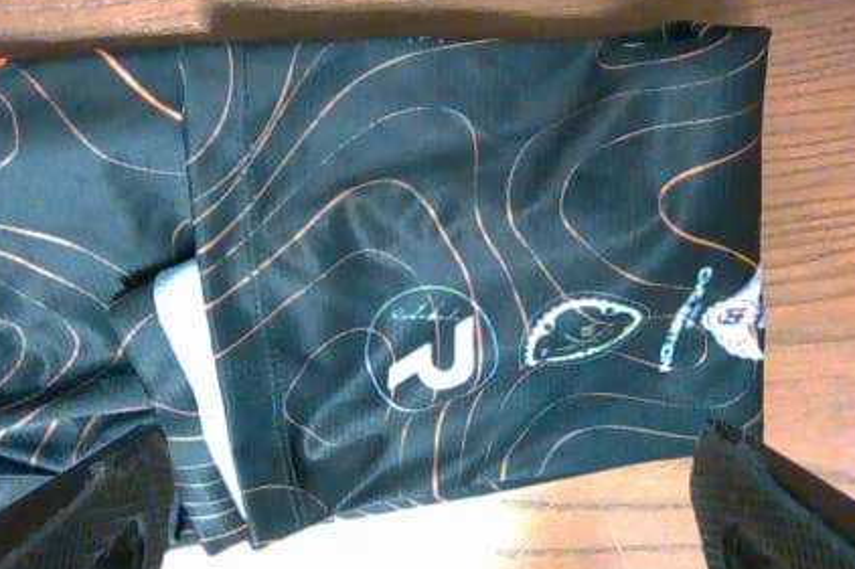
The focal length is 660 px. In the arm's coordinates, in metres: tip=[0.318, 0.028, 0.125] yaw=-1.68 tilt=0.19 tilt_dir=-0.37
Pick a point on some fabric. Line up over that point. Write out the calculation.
Fabric: pixel (458, 209)
Spot straight below the gripper: (410, 249)
Offset right in the picture ~ 0.016 m
Offset up in the picture ~ 0.013 m
Picture right, in the arm's axes = (cos(yaw), sin(yaw)) = (cos(-1.68), sin(-1.68)) = (-0.109, -0.994)
Picture up, in the arm's axes = (-sin(yaw), cos(yaw)) = (0.994, -0.109)
Move = offset right * picture right + offset up * picture up = 0.016 * (-0.109, -0.994) + 0.013 * (0.994, -0.109) = (0.011, -0.017) m
Target = tip + move = (0.318, 0.028) + (0.011, -0.017) = (0.329, 0.011) m
Length of the move = sqrt(0.011**2 + (-0.017)**2) = 0.02025 m
Lined up to begin with (within 0.02 m)? 0.02025 >= 0.02, so no
